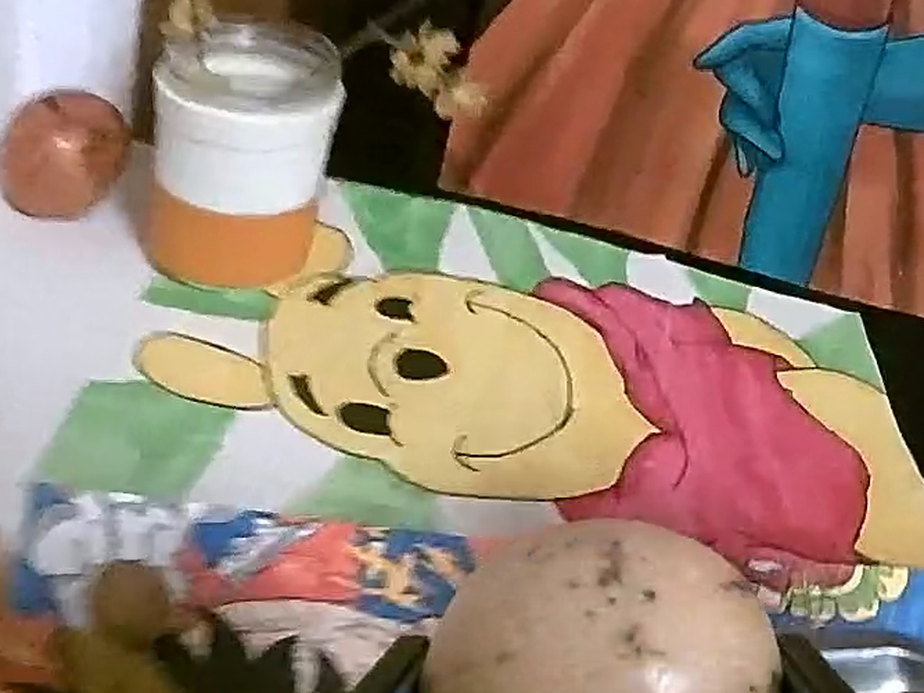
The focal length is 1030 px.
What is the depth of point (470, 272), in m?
0.490
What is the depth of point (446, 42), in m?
0.374
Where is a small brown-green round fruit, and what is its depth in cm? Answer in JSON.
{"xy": [600, 685], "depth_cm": 11.8}
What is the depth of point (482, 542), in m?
0.346
